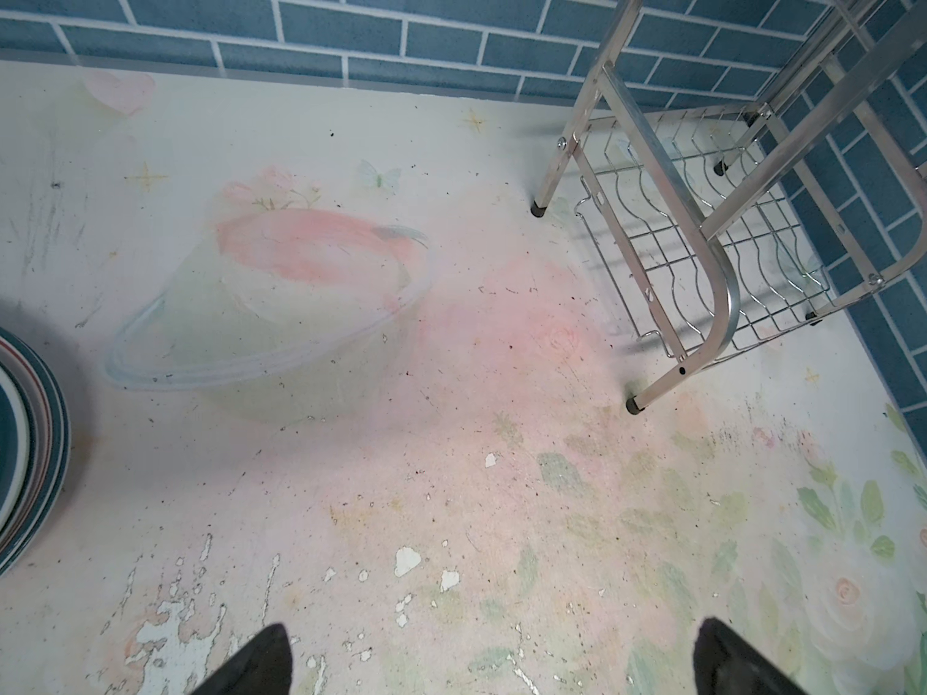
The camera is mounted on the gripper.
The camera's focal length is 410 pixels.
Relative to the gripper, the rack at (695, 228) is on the right.
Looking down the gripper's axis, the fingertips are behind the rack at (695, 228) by 236 millimeters.
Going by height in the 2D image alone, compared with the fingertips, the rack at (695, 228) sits higher.
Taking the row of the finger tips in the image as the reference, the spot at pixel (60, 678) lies below it.
